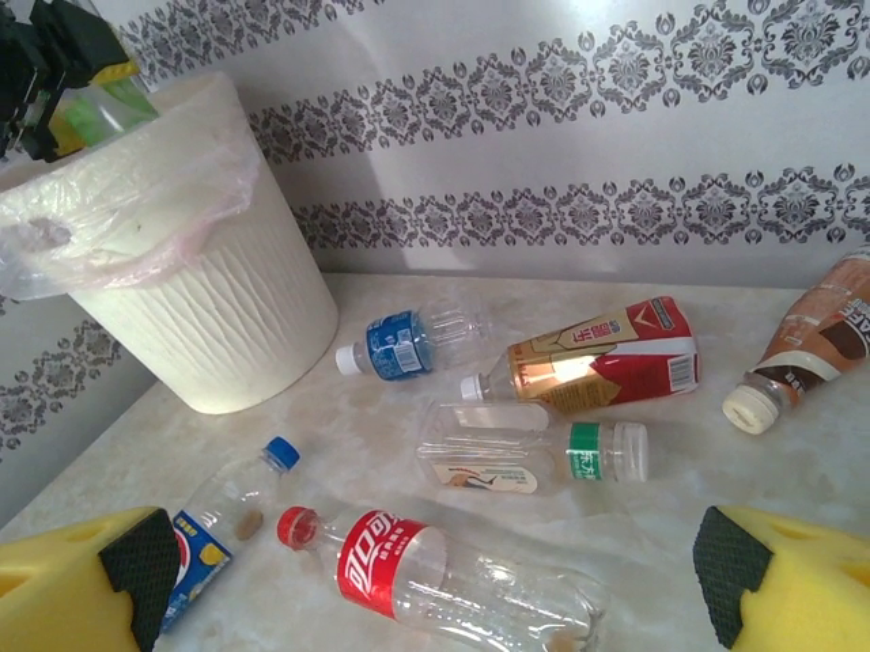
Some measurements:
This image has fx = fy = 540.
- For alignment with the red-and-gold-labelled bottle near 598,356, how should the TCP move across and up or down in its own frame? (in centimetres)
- Move the gripper 12.2 cm right and 11.7 cm down.
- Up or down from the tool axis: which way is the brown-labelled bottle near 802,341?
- In the end effector's frame, pointing straight at the brown-labelled bottle near 802,341 requires the gripper to move down.
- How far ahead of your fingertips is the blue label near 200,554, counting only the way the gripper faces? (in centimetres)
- 22.7 cm in the pointing direction.
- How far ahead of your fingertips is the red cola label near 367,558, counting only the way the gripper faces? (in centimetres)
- 17.1 cm in the pointing direction.
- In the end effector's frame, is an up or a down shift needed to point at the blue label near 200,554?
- In gripper coordinates, the vertical direction toward the blue label near 200,554 is down.
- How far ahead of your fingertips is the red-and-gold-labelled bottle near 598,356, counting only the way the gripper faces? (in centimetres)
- 28.1 cm in the pointing direction.
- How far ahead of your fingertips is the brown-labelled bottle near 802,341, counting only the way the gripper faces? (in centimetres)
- 25.5 cm in the pointing direction.
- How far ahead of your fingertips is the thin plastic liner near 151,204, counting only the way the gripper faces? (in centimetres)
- 37.6 cm in the pointing direction.
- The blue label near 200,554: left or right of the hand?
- Should be left.
